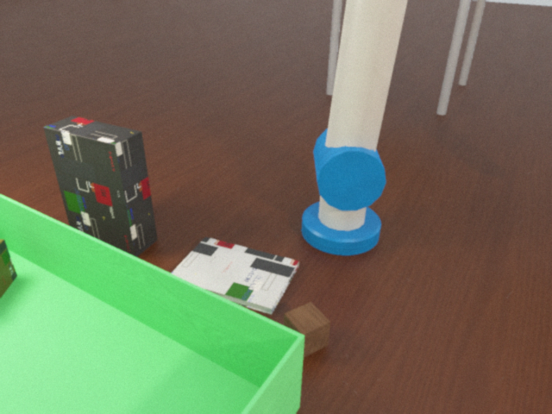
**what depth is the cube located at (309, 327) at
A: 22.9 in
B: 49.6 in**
A: 22.9 in

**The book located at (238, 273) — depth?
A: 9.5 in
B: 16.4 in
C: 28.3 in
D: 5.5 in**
C: 28.3 in

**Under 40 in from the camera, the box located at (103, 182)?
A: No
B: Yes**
B: Yes

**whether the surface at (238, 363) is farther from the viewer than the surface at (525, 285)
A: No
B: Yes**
A: No

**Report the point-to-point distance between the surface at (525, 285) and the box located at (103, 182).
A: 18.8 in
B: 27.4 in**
B: 27.4 in

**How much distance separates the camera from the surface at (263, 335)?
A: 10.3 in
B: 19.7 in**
B: 19.7 in

